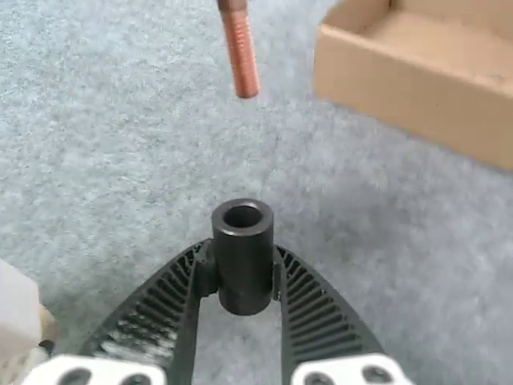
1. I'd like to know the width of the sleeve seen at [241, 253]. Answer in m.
Approx. 0.019 m.
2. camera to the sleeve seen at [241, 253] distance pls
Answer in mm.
Approx. 112 mm.
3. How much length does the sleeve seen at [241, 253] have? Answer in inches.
Approx. 1.6 in.
